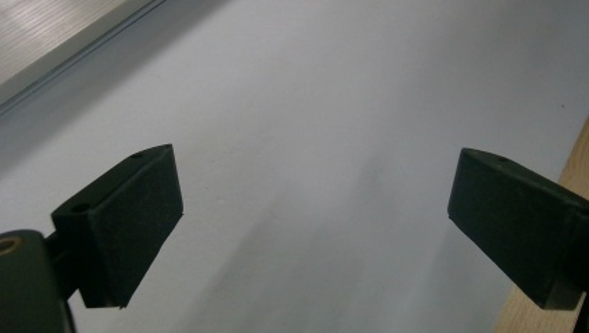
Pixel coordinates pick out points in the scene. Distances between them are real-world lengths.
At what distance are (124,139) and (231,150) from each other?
0.06 m

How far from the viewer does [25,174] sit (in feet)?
0.52

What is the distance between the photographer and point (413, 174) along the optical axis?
147 mm

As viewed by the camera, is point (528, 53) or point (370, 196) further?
point (528, 53)

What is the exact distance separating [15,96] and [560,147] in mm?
302

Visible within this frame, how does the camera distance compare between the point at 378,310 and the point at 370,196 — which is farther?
the point at 370,196

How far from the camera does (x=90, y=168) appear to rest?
15.8 cm

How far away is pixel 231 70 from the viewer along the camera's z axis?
187 millimetres

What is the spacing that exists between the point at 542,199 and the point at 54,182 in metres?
0.20

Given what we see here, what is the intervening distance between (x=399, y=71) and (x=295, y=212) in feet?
0.35

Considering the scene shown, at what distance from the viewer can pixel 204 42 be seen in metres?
0.20

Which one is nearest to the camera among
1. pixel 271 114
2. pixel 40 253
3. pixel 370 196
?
pixel 40 253

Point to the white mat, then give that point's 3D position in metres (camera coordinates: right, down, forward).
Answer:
(313, 214), at (0.009, 0.022, 0.139)

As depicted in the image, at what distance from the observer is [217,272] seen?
129 mm

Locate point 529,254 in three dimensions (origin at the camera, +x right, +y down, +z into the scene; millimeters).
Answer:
(52, 20, 66)

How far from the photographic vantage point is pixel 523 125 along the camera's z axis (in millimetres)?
157

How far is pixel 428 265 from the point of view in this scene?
126 millimetres

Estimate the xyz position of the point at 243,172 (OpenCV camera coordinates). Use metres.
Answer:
(-0.026, 0.003, 0.152)
